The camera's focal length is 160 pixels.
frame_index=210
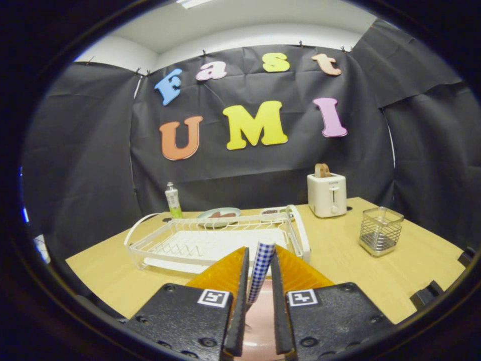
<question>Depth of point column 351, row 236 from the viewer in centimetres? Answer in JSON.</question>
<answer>{"answer_cm": 33.2}</answer>
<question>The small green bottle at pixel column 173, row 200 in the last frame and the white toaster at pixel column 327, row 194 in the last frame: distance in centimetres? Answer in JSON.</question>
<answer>{"answer_cm": 62.2}</answer>
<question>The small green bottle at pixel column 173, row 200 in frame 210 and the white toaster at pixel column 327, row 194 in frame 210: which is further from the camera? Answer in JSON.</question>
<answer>{"answer": "small green bottle"}</answer>
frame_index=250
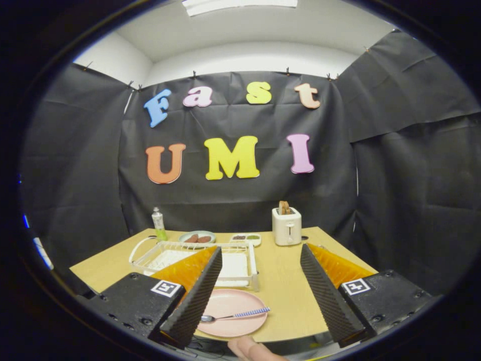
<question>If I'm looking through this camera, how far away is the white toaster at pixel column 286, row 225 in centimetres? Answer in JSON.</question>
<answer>{"answer_cm": 66.3}</answer>
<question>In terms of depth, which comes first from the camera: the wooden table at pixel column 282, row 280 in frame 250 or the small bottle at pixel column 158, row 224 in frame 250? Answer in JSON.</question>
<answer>{"answer": "wooden table"}</answer>
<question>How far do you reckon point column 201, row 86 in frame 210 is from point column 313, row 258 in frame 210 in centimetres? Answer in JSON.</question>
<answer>{"answer_cm": 115.2}</answer>
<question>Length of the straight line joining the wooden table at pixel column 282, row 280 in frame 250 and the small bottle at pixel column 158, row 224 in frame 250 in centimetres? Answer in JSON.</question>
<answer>{"answer_cm": 66.0}</answer>
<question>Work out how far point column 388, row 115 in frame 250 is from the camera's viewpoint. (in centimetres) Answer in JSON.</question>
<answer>{"answer_cm": 52.3}</answer>
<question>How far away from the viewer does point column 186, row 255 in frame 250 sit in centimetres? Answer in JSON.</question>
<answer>{"answer_cm": 57.0}</answer>
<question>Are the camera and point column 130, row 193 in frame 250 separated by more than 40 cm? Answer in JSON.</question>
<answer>{"answer": true}</answer>
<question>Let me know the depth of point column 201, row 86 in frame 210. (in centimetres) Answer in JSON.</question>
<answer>{"answer_cm": 87.0}</answer>
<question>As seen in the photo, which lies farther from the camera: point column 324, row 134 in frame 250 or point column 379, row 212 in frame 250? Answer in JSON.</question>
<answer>{"answer": "point column 324, row 134 in frame 250"}</answer>
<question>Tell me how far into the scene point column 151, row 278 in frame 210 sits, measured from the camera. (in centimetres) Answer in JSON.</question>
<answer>{"answer_cm": 25.6}</answer>
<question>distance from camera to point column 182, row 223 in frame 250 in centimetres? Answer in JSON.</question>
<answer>{"answer_cm": 99.4}</answer>
